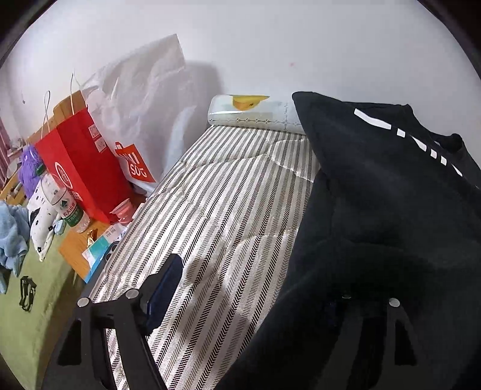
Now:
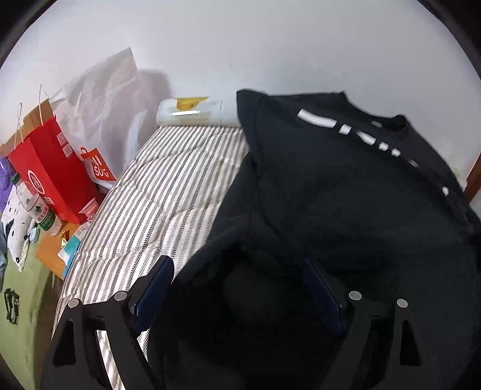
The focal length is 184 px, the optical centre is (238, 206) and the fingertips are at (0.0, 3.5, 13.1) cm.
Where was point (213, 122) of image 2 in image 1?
[276, 126]
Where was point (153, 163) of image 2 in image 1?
[207, 169]
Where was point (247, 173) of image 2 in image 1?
[325, 193]
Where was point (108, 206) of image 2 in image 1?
[147, 217]
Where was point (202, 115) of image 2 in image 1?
[264, 116]
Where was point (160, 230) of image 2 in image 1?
[221, 259]
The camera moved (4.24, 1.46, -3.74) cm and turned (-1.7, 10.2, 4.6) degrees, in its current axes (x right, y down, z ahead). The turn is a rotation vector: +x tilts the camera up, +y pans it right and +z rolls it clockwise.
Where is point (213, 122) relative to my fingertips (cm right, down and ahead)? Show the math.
Same point in image 1: (276, 126)
Lens distortion: too large to triangulate
Estimated depth: about 27.3 cm
Right of the camera: about -3.9 cm
Down from the camera: about -13.5 cm
From the fingertips = (right, down, depth) - fingertips = (-3.9, -13.5, 27.3) - (0.0, 3.5, 13.1) = (-3.9, -17.0, 14.2) cm
Between the fingers? no
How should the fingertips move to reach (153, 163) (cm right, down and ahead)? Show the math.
Same point in image 1: (207, 169)
Lens distortion: too large to triangulate
Estimated depth: about 22.6 cm
Right of the camera: about -11.4 cm
Down from the camera: about -5.7 cm
From the fingertips = (right, down, depth) - fingertips = (-11.4, -5.7, 22.6) - (0.0, 3.5, 13.1) = (-11.4, -9.2, 9.5) cm
Between the fingers? no
